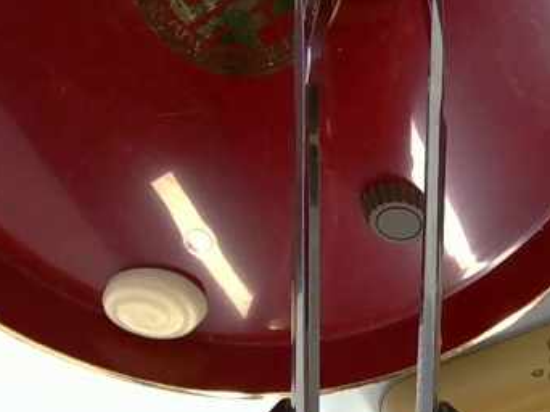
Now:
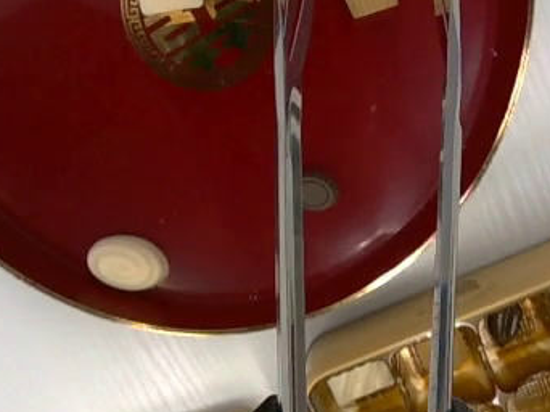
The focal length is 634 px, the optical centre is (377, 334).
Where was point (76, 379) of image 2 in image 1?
out of view
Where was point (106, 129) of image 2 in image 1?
[113, 132]
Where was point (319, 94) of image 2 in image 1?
[408, 77]
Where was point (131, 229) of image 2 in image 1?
[153, 260]
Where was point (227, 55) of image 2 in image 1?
[277, 24]
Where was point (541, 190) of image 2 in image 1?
out of view
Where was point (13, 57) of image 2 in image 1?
out of view
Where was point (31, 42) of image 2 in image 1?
out of view
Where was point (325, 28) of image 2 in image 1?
out of view
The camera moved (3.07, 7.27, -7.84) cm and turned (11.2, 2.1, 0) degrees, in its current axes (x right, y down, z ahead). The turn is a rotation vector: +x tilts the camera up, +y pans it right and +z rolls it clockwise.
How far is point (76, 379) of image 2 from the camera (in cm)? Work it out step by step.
Match in image 1: out of view, so can't triangulate
Depth by eye: about 34.5 cm
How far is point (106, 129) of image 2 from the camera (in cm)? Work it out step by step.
Match in image 1: (113, 132)
Lens distortion: small
With the camera's turn undone = (113, 132) rotated by (-11.2, -2.1, 0) degrees = (97, 260)
Shift in y = 260 - 129 = 131 px
Pixels from centre = 260 - 334 = -74 px
Depth = (focal length * move down - pixels from centre * move ahead) / shift = (634 * 7.27 - (-74) * (-7.84)) / 131 = (4609.18 - 580.16) / 131 = 4029.02 / 131 = 30.8 cm
